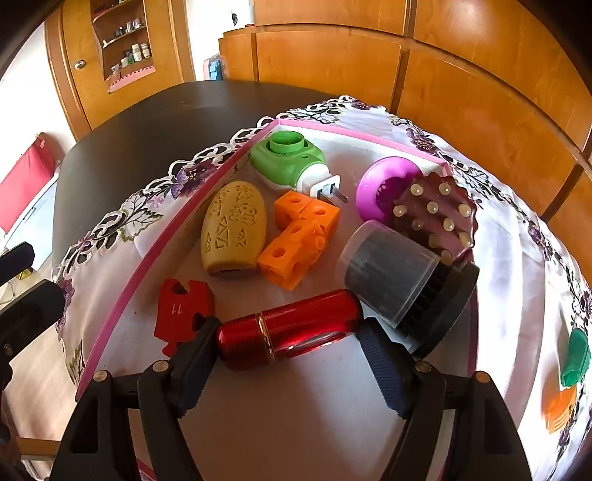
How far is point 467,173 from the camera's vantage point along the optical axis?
0.220 metres

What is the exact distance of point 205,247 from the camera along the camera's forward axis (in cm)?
12.4

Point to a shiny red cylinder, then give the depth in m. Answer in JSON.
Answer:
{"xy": [292, 329], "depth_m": 0.095}

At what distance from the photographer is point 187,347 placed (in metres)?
0.083

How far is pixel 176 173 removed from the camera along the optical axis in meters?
0.210

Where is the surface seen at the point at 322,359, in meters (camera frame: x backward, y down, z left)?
(-0.110, 0.052, -0.016)

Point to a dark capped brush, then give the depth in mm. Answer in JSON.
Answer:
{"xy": [403, 285], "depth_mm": 89}

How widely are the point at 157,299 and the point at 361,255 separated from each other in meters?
0.121

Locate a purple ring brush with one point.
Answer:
(418, 200)

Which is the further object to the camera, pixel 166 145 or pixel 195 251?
pixel 166 145

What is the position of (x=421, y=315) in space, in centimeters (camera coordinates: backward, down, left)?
(-8.4, 2.4, -5.6)

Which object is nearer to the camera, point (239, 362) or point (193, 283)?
point (239, 362)

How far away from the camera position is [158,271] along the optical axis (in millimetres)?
122

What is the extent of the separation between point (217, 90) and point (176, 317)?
55.4 centimetres

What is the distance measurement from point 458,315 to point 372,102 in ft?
1.457

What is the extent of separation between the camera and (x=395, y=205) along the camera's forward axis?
5.13 inches

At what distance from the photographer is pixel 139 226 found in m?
0.166

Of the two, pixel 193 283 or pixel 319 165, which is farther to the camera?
pixel 319 165

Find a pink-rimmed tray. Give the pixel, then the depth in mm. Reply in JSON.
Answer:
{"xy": [155, 255], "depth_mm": 119}

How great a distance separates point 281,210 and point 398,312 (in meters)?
0.093

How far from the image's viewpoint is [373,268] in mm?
98
